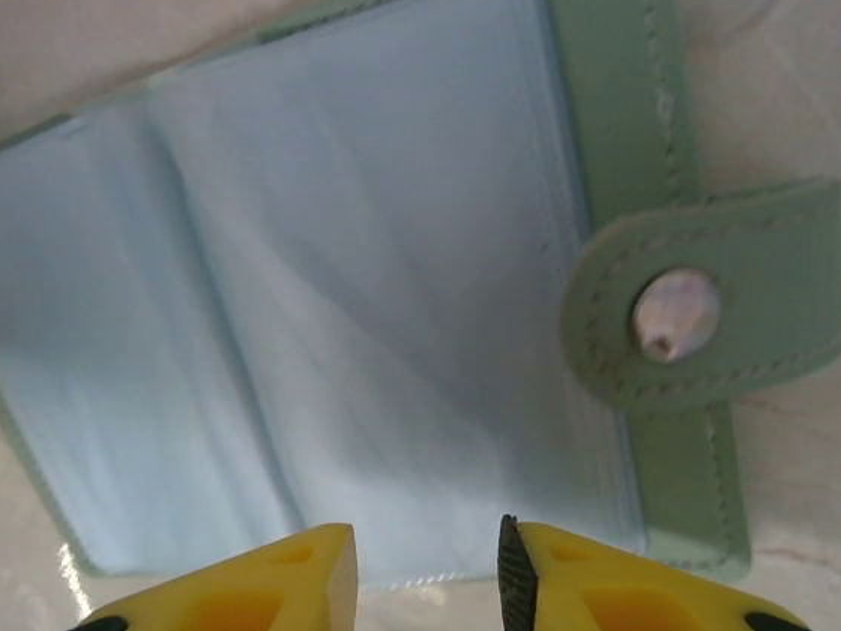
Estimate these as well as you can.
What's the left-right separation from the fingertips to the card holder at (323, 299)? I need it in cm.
1.8 centimeters to the left
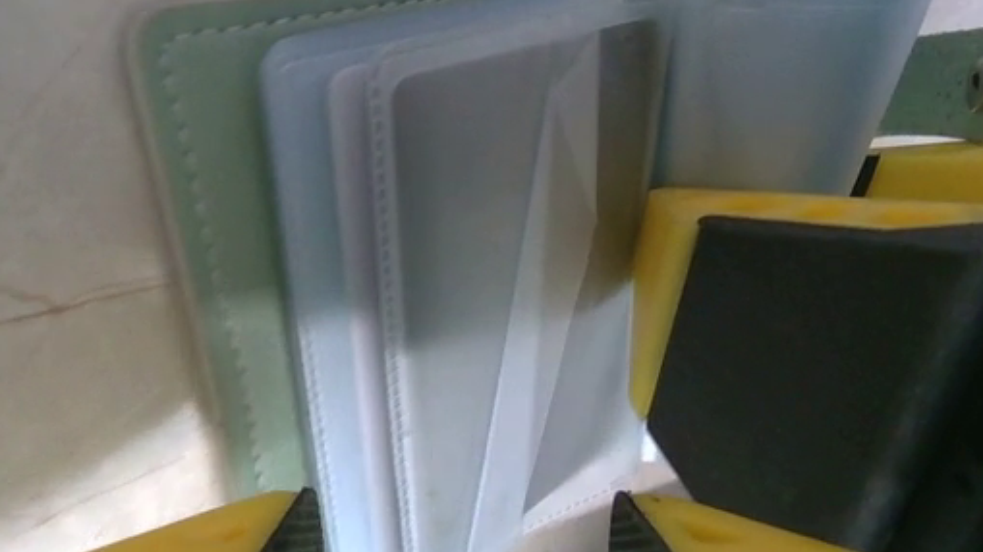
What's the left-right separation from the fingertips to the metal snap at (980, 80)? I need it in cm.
9.6 centimeters to the right
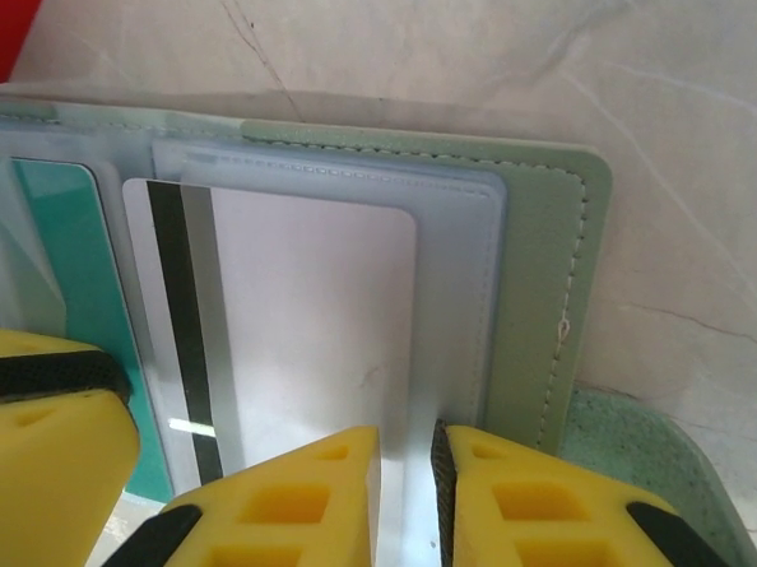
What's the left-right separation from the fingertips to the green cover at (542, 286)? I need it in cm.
2.0 centimeters to the right
